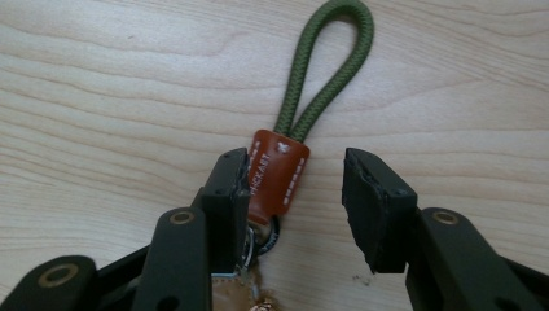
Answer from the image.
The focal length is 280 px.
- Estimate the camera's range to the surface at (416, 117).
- 12.9 centimetres.
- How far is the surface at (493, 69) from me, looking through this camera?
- Close to 12.8 centimetres.
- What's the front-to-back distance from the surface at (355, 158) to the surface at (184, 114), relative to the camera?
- 3.7 centimetres, approximately.
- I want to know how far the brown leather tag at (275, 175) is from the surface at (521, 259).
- About 12.6 centimetres, straight-line.
